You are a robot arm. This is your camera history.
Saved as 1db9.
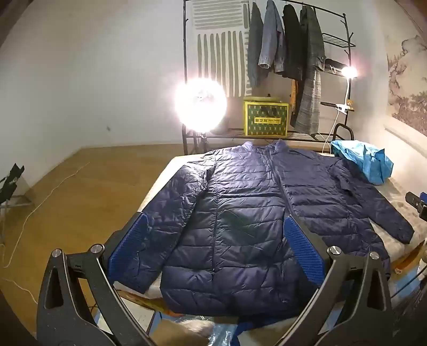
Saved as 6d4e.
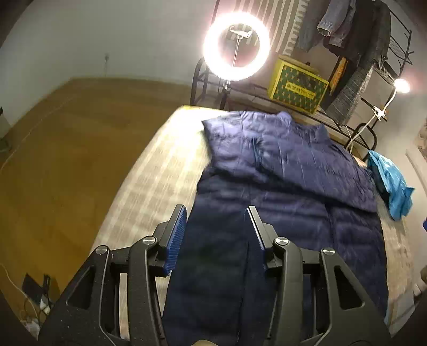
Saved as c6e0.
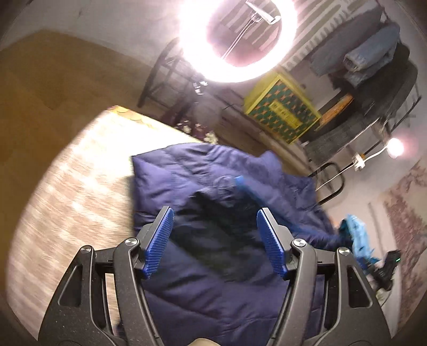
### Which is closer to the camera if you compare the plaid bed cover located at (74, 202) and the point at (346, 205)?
plaid bed cover located at (74, 202)

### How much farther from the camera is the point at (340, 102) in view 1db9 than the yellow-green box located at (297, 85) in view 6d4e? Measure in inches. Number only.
16.8

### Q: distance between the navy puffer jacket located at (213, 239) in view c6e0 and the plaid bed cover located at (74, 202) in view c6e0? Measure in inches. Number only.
7.1

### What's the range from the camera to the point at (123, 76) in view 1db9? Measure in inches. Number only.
52.1

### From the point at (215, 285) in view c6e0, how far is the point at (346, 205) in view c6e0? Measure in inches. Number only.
67.0

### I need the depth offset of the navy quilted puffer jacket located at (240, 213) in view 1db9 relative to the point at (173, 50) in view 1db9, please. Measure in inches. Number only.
-29.7

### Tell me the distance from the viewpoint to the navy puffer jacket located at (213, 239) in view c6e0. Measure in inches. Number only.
7.6

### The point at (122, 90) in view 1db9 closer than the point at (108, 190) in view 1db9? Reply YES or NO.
NO

